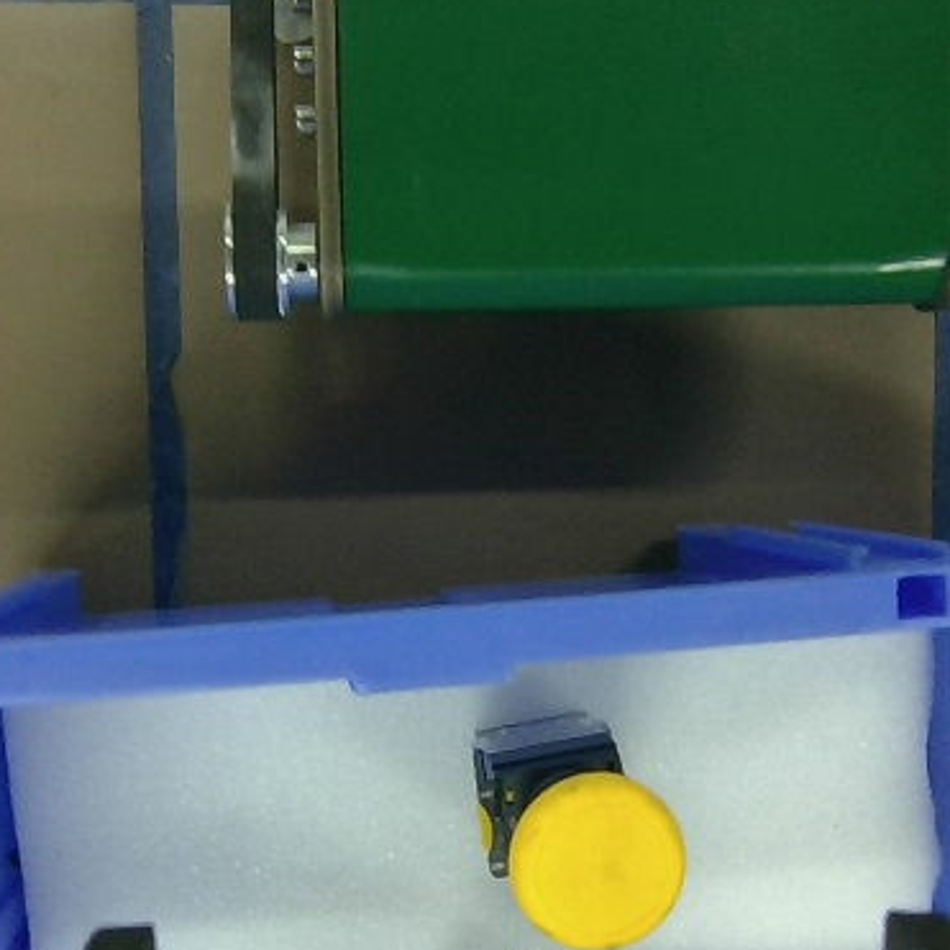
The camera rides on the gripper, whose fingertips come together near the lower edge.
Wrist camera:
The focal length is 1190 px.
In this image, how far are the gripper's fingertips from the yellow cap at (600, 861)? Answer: 4.1 inches
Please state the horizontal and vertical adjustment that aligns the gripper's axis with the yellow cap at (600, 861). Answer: right: 1.0 inches / down: 1.1 inches
